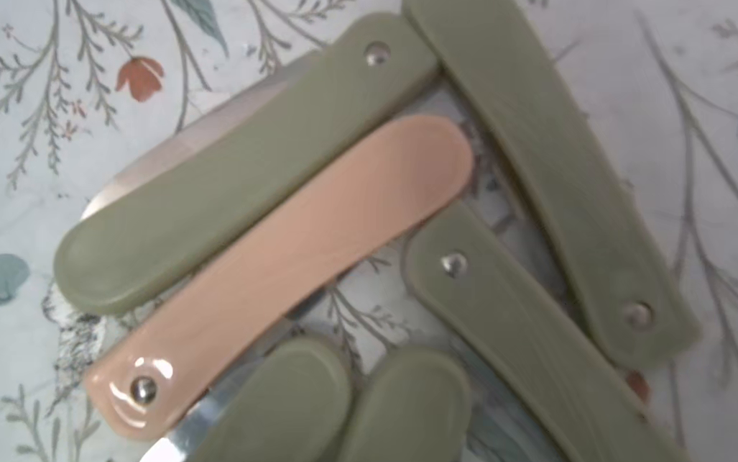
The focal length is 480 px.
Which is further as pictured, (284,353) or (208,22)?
(208,22)

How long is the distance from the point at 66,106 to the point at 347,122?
7.2cm

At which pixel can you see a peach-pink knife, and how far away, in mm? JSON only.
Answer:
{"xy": [284, 257], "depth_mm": 106}

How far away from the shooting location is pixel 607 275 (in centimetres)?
11.7

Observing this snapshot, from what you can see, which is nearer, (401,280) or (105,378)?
(105,378)

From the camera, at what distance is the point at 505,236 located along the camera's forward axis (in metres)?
0.124

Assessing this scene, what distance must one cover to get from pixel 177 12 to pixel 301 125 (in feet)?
0.154

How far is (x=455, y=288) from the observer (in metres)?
0.112

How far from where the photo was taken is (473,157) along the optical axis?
0.127 metres

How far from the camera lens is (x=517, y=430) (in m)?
0.116

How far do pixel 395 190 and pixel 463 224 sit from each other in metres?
0.016

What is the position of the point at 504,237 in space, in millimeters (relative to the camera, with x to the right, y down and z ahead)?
(31, 2, 124)

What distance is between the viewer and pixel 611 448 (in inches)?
4.28

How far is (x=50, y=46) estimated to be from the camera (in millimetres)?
116

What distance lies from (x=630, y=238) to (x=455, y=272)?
39mm

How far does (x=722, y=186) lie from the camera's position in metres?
0.134

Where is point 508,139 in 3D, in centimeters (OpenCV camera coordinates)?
(3.0, -1.9, 11.8)
